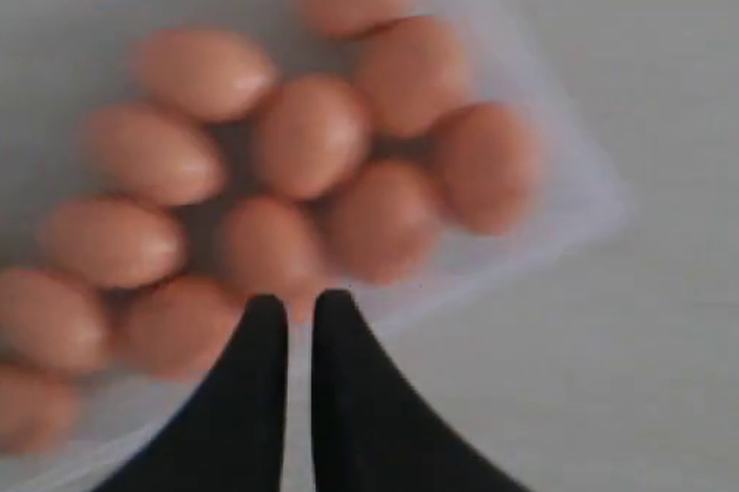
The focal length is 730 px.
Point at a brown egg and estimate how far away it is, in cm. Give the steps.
Position in the image: (207, 71)
Opposite edges: (146, 40), (261, 98)
Size in pixels = √((261 − 146)² + (98 − 40)²) = 129 px
Actual size ≈ 5.4 cm
Distance from the camera = focal length × actual size ÷ size in pixels = 730 × 5.4 ÷ 129 = 30.6 cm
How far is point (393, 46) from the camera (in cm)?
30.2
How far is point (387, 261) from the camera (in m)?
0.293
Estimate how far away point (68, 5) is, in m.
0.342
